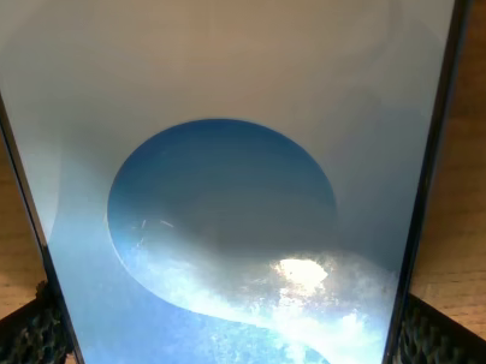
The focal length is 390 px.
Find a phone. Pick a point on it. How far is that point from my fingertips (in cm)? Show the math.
Where the fingertips would meet: at (226, 316), depth ~ 9.5 cm
Phone: at (220, 91), depth ~ 6.4 cm
Forward = object depth - fingertip depth = 6.4 - 9.5 = -3.1 cm
Right of the fingertips ~ -0.1 cm
Down from the fingertips ~ -4.8 cm
Total distance = sqrt(forward**2 + right**2 + down**2) = sqrt((-3.1)**2 + (-0.1)**2 + (-4.8)**2) = 5.7 cm
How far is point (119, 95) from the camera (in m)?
0.065
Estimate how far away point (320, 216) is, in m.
0.074
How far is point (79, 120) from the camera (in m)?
0.067
